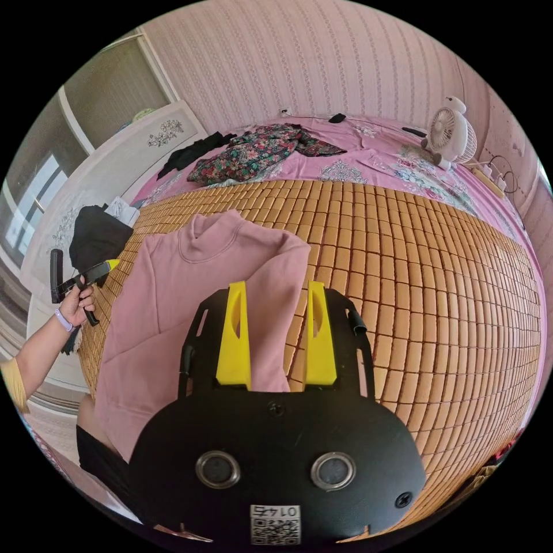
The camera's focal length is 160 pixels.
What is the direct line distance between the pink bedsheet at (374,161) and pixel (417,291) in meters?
0.447
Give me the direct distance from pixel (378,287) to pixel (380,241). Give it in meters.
0.094
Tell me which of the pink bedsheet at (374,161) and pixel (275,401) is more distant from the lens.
pink bedsheet at (374,161)
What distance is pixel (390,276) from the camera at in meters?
0.221
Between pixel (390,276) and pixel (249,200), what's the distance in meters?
0.372
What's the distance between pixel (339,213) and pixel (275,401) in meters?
0.342
